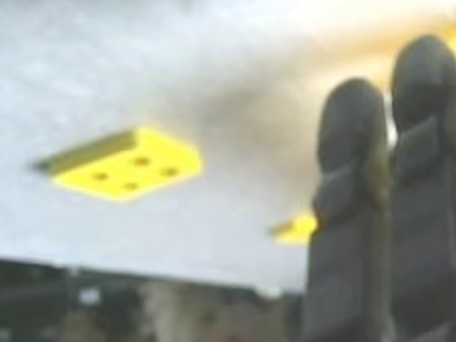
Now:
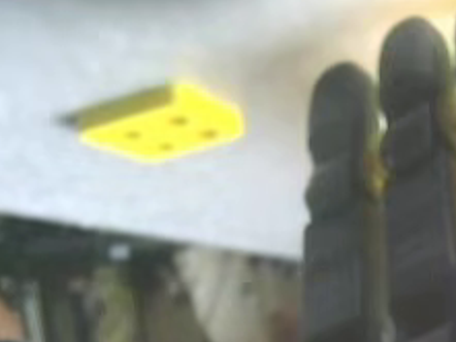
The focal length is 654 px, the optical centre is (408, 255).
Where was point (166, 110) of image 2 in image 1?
[130, 152]
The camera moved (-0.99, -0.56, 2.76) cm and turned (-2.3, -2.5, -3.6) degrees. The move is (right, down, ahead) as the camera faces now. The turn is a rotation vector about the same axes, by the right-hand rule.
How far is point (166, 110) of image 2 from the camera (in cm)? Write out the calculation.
Same point in image 1: (130, 152)
Lens distortion: small
With the camera's turn undone = (130, 152) rotated by (2.3, 2.5, 3.6) degrees = (169, 111)
Shift in x = 169 - 166 = 3 px, too small to triangulate
Depth by eye: about 20.5 cm
